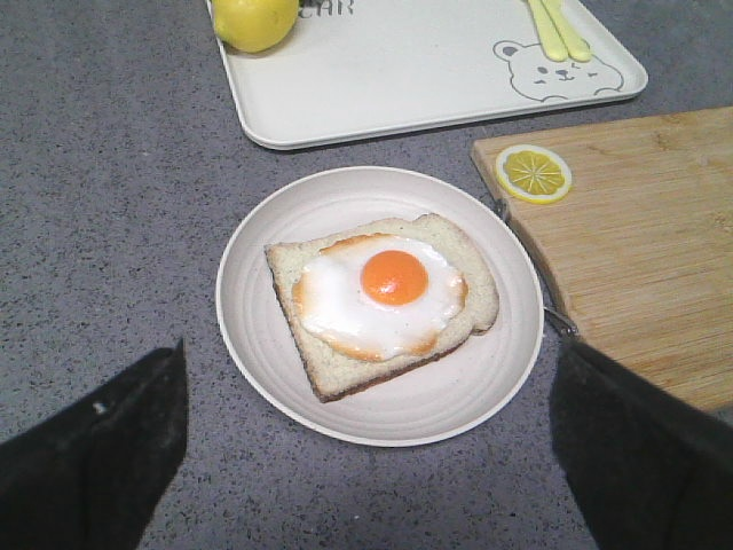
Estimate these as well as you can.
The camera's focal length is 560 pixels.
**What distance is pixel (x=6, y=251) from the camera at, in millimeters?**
Looks like 360 mm.

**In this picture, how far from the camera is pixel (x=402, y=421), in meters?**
0.312 m.

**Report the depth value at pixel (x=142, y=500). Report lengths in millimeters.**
86 mm, roughly.

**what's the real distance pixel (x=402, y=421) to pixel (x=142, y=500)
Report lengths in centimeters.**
I get 23.9 cm.

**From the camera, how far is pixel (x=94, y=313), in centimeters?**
It's 34.0 cm away.

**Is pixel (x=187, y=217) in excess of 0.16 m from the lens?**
yes

